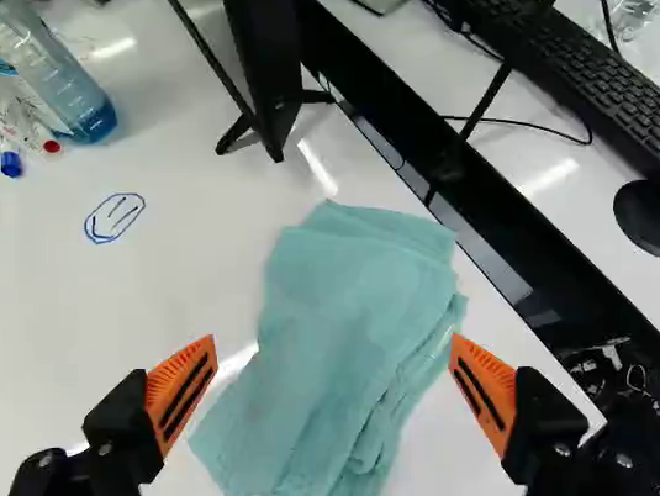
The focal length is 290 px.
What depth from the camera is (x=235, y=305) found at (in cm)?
27.3

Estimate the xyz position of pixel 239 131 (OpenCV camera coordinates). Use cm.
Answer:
(-9.9, -12.7, 33.7)

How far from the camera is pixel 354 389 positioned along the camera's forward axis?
22.3 cm

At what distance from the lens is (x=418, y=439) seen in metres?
0.224

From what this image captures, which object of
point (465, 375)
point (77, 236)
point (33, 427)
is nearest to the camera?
point (465, 375)

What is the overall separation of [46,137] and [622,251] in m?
0.634

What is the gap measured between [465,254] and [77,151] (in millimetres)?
457

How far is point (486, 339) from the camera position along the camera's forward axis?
0.259 m

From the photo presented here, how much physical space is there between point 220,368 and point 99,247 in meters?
0.185

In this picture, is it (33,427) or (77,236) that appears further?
(77,236)

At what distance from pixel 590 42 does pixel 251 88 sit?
42.9 cm

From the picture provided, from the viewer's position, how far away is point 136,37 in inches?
17.29

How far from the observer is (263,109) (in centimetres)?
23.9

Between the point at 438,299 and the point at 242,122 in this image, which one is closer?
the point at 438,299

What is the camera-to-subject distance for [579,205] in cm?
31.2

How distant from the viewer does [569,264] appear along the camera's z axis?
0.298 m

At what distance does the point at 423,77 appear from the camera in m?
0.389

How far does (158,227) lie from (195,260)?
59 millimetres

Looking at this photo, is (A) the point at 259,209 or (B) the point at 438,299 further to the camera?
(A) the point at 259,209

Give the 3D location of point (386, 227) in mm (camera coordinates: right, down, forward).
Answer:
(56, -19, 296)

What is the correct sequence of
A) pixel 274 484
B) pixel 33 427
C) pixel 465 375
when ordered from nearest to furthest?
1. pixel 465 375
2. pixel 274 484
3. pixel 33 427

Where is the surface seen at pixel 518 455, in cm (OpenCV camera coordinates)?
(7.3, 8.0, 10.6)

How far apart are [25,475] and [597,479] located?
0.194 meters
